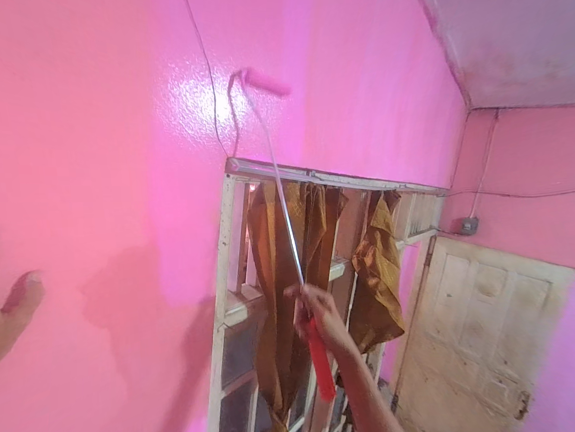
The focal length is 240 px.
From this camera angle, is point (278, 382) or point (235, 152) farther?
point (278, 382)

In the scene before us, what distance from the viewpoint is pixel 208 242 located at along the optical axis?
44.6 centimetres

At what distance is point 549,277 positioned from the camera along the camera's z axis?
4.632ft

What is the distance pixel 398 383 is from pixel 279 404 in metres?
2.154

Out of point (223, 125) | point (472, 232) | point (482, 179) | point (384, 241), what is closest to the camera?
point (223, 125)

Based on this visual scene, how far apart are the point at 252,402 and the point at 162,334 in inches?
23.81

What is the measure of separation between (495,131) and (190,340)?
201.9 cm

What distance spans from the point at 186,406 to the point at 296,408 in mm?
950

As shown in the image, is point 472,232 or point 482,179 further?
point 472,232

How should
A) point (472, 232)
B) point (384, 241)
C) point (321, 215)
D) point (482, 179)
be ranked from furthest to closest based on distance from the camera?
1. point (472, 232)
2. point (482, 179)
3. point (384, 241)
4. point (321, 215)

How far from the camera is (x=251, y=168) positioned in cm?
46.5

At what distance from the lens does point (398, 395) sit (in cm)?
224.9

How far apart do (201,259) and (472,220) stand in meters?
2.046

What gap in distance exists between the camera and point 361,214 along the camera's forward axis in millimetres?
964

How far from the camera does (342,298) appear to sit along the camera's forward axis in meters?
1.042

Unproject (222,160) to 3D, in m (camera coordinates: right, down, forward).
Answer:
(-0.116, -0.099, 0.435)

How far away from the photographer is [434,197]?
5.587 feet

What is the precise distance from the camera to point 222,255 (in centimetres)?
51.7

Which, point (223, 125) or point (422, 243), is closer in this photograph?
point (223, 125)

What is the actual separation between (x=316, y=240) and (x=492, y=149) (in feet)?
5.231

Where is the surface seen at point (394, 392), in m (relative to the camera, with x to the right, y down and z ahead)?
(1.004, 1.647, 2.261)

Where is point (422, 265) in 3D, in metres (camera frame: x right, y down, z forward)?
(1.154, 0.419, 2.070)

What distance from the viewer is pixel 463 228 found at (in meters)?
1.940
